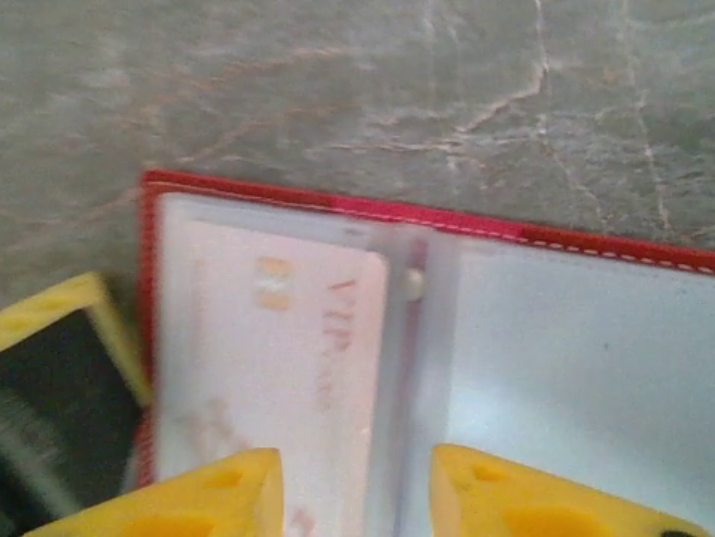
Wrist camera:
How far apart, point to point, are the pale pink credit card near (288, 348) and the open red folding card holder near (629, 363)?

77 millimeters.

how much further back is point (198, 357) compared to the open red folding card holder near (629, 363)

52 millimeters.

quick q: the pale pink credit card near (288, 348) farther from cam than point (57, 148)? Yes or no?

No.

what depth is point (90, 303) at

143 millimeters.

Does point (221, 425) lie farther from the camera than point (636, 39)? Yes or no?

Yes.

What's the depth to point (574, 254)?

110 millimeters.

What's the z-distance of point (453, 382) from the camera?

126 millimeters.

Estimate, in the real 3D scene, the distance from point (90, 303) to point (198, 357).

33 millimeters.

